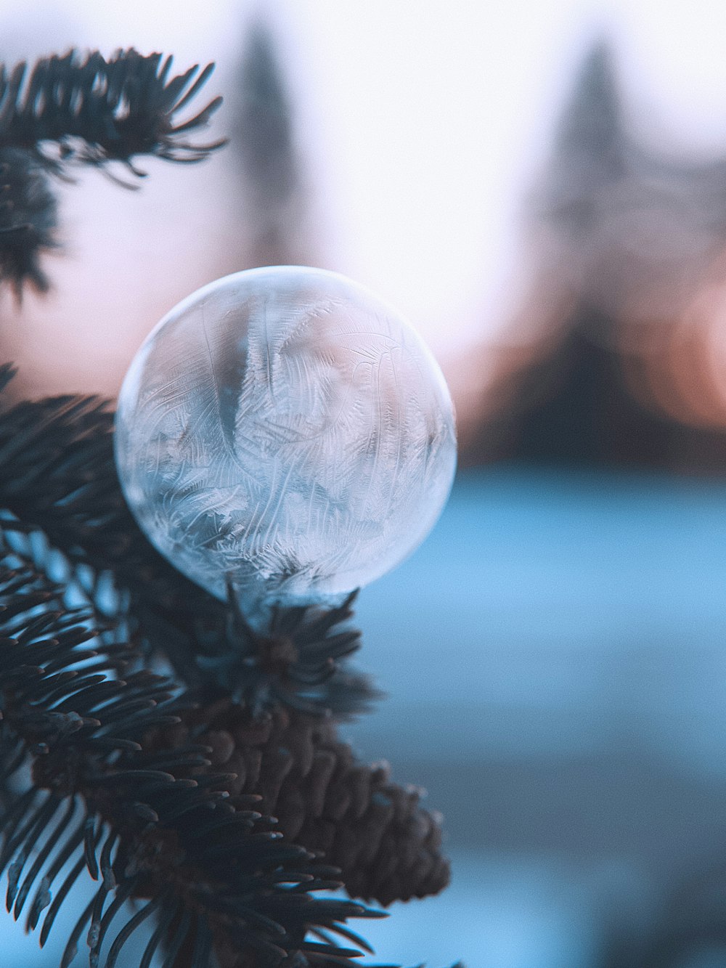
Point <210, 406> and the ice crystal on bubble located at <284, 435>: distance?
1.3 centimeters
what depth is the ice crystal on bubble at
20.9 centimeters
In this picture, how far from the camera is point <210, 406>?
20.8 centimeters
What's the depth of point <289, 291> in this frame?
21.5 centimeters
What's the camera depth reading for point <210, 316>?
21.4 centimeters
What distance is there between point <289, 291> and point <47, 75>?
5.9 centimeters
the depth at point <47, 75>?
22.8 centimeters
